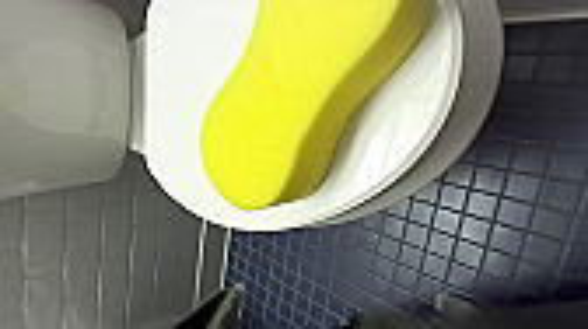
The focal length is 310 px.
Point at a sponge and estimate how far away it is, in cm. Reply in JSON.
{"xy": [330, 47], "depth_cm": 20.6}
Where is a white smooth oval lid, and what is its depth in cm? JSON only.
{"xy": [180, 19], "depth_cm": 45.4}
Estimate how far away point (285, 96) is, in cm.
23.1
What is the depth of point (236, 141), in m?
0.26
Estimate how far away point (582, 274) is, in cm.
49.3
